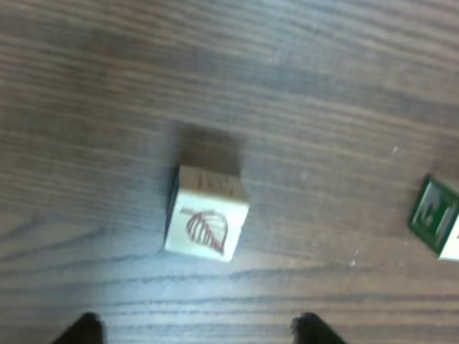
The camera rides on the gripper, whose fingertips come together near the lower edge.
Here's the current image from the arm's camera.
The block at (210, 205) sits 16.6 cm from the camera.
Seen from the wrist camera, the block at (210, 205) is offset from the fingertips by 0.7 cm to the right.
